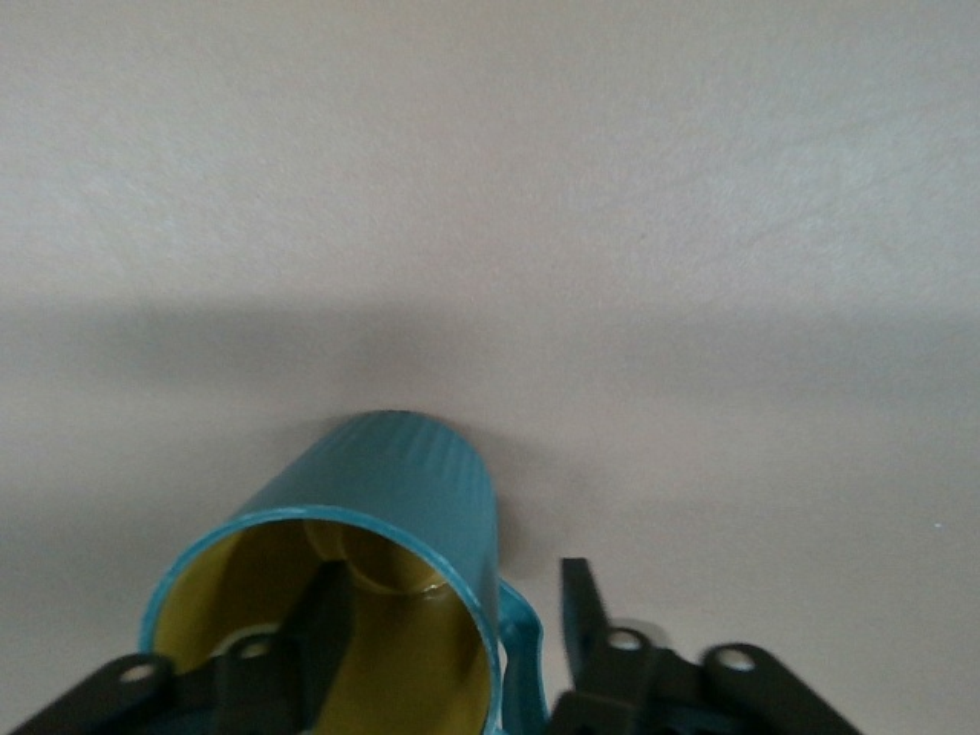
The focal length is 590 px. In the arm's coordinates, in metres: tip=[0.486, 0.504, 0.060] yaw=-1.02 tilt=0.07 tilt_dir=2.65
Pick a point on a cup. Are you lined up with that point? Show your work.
Cup: at (400, 490)
Spot straight below the gripper: (475, 496)
Gap right in the picture ≈ -0.012 m
Gap up in the picture ≈ 0.030 m
Picture right, in the arm's axes = (cos(yaw), sin(yaw)) = (cos(-1.02), sin(-1.02)) = (0.523, -0.852)
Picture up, in the arm's axes = (-sin(yaw), cos(yaw)) = (0.852, 0.523)
Move = gap right × picture right + gap up × picture up = -0.012 × (0.523, -0.852) + 0.030 × (0.852, 0.523) = (0.019, 0.026) m
Target = tip + move = (0.486, 0.504) + (0.019, 0.026) = (0.505, 0.530) m
Distance to move = √(0.019² + 0.026²) = 0.032 m
Lined up (within 0.02 m)? 0.032 ≥ 0.02, so no
